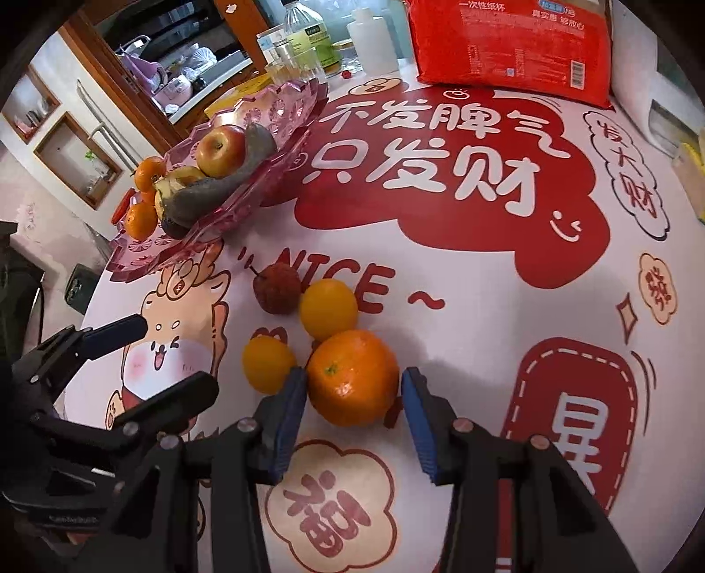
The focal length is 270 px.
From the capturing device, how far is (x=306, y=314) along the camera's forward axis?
0.14m

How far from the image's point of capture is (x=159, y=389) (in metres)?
0.18

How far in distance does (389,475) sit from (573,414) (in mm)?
103

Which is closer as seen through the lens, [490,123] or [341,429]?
[341,429]

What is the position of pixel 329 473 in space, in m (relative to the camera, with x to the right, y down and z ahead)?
(-0.013, 0.092, 0.125)

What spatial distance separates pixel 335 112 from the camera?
28.1 cm

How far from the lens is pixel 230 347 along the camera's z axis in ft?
0.58

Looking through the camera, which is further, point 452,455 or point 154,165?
point 154,165

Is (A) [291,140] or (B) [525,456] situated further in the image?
(A) [291,140]

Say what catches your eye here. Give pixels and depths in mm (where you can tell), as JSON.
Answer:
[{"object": "red lychee", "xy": [277, 287], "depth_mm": 156}, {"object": "pink glass fruit plate", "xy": [282, 115]}]

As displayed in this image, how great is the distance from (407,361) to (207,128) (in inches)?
14.67

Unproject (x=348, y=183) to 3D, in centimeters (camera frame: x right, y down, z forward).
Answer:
(-0.4, -10.0, 20.9)

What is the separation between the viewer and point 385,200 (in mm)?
189

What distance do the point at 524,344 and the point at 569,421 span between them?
52mm

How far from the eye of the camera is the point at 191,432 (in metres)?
0.16

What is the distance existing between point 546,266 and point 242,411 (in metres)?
0.21

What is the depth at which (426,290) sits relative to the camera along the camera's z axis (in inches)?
5.96

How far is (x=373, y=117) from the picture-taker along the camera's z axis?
25.0 cm
